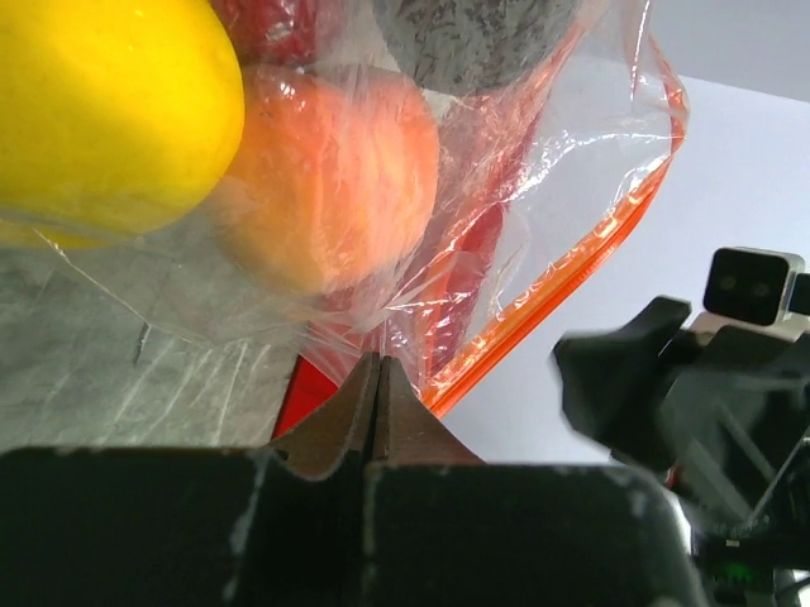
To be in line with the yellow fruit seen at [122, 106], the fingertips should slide 3.8 centimeters to the left.
